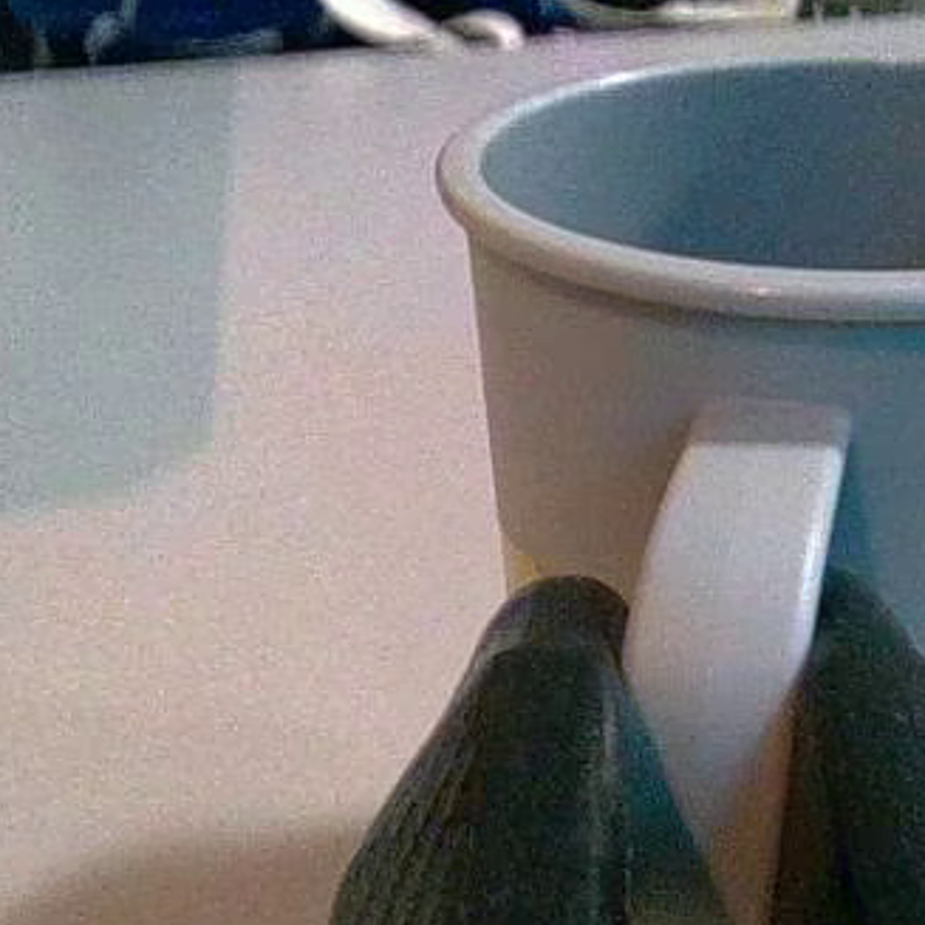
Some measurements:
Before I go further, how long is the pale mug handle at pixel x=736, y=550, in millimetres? about 33 millimetres
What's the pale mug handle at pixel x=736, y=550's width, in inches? about 0.5 inches
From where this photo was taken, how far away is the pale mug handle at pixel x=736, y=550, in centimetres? about 8.0 centimetres
